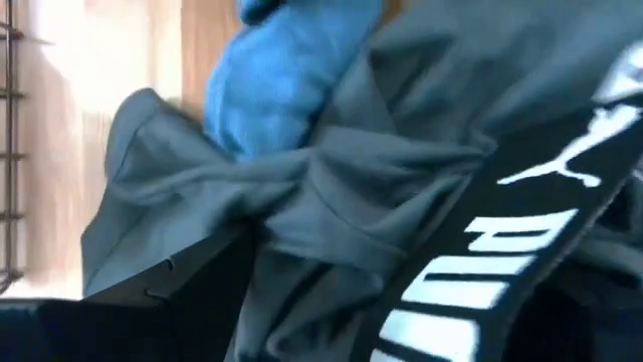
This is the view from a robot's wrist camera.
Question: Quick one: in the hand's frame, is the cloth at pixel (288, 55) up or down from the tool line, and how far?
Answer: The gripper should go 0.058 m up.

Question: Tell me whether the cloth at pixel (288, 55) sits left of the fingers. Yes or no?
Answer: Yes.

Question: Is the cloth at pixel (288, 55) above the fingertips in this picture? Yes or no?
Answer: Yes.

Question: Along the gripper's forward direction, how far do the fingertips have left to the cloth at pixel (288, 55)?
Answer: About 0.011 m, forward only.

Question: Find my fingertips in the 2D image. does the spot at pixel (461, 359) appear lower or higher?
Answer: In the 2D image, the spot at pixel (461, 359) appears lower than the fingertips.

